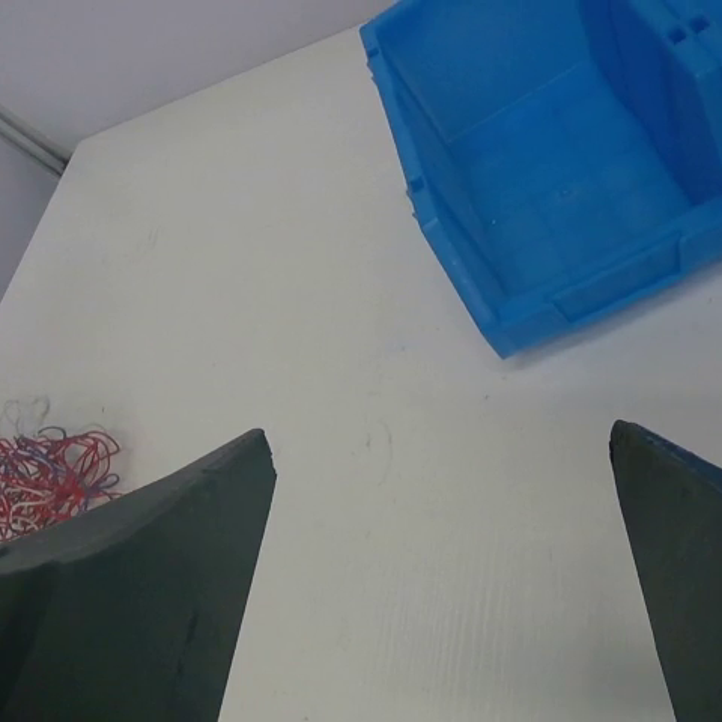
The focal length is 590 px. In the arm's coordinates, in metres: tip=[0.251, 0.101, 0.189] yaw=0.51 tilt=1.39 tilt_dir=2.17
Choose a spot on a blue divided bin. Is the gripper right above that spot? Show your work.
Blue divided bin: at (597, 146)
Going straight down, the gripper lands at: (602, 556)
Offset right in the image ~ 0.032 m
Offset up in the image ~ 0.270 m
Image right, in the arm's axes = (cos(yaw), sin(yaw)) = (cos(0.51), sin(0.51)) = (0.873, 0.488)
Image up, in the arm's axes = (-sin(yaw), cos(yaw)) = (-0.488, 0.873)
Move = offset right * image right + offset up * image up = 0.032 * (0.873, 0.488) + 0.270 * (-0.488, 0.873) = (-0.104, 0.251) m
Goal = tip + move = (0.251, 0.101) + (-0.104, 0.251) = (0.147, 0.352) m
Length of the move = sqrt((-0.104)**2 + 0.251**2) = 0.272 m
Lined up (within 0.02 m)? 0.272 >= 0.02, so no
